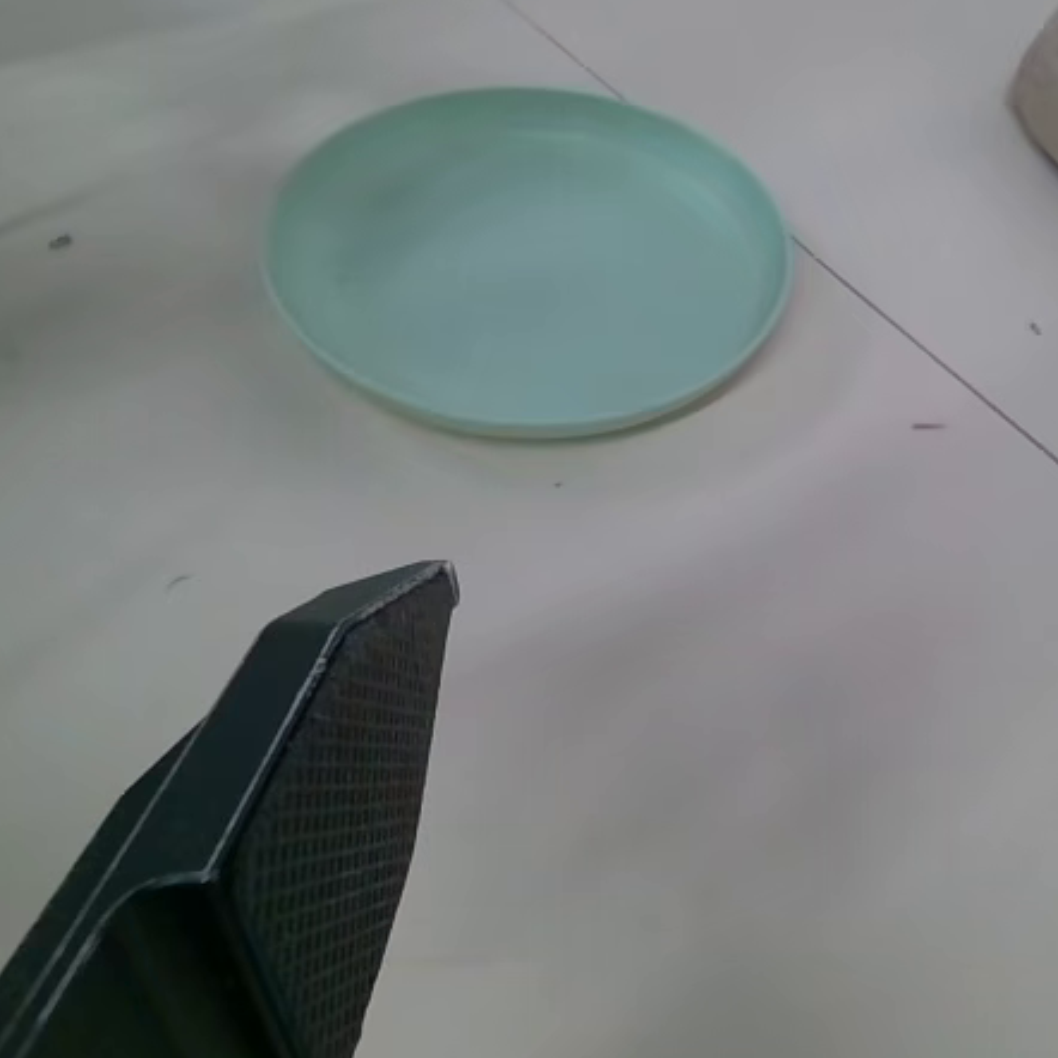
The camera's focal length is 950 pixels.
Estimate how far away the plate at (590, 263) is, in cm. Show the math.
Real size ≈ 19.3 cm
Edge pixels: (266, 263), (791, 263)
Size in the image = 791 - 266 = 525 px
Depth = focal length · real size / size in the image = 950 · 19.3 / 525 = 34.9 cm
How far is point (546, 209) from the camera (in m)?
0.39
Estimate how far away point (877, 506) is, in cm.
32.6
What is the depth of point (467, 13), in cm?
47.9
